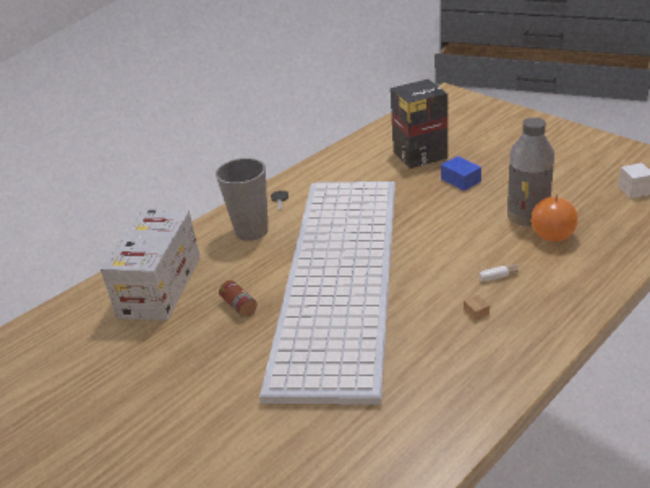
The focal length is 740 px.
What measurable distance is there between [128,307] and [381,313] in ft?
1.024

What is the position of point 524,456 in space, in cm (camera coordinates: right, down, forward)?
(41.7, 44.4, 153.8)

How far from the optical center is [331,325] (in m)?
0.875

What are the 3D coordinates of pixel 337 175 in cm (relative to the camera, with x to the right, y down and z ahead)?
(2.1, -10.9, 118.3)

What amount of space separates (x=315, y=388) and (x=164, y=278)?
0.249m

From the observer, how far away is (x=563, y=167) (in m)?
1.139

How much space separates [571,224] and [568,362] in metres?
0.221

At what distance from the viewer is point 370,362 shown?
82.1 centimetres

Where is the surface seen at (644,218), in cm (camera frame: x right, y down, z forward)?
(44.9, -3.6, 101.1)

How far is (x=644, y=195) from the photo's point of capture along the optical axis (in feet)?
3.461

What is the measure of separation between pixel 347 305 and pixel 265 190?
224 mm

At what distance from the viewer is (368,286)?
36.58 inches

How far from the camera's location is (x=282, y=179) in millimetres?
1190

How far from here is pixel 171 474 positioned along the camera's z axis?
29.52 inches

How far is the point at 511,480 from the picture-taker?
1.495 metres

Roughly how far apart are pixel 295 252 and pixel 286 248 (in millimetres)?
36

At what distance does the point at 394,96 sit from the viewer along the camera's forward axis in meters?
1.152

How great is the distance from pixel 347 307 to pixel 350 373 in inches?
4.45
